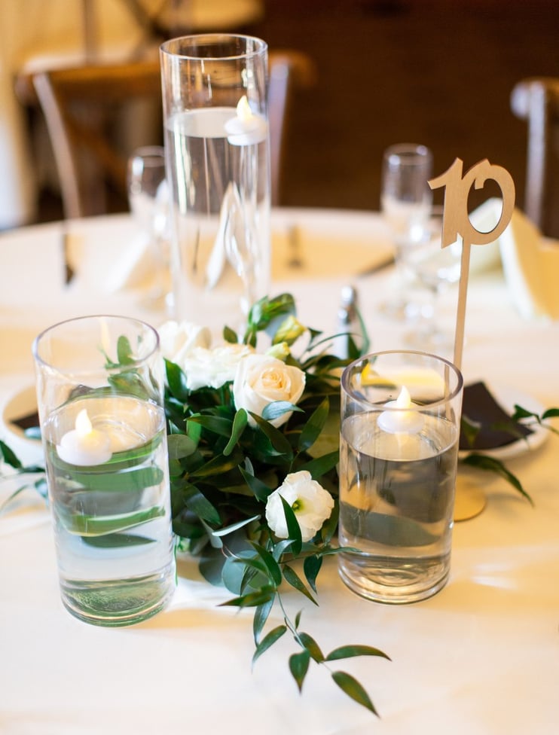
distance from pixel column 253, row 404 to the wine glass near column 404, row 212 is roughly 68.2 cm
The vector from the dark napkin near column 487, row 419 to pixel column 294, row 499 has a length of 32.0 cm.
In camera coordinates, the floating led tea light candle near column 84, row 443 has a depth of 108.0 cm.
